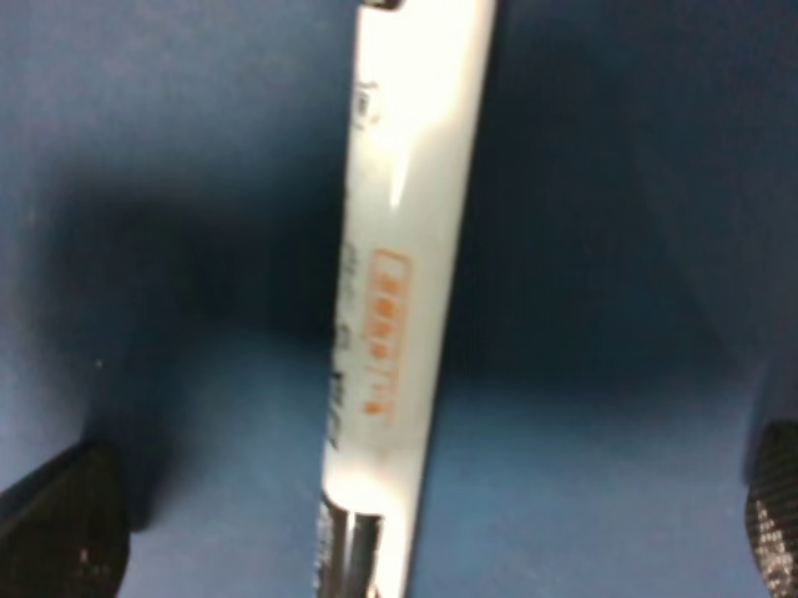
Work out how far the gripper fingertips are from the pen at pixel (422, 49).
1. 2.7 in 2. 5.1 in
1. 2.7 in
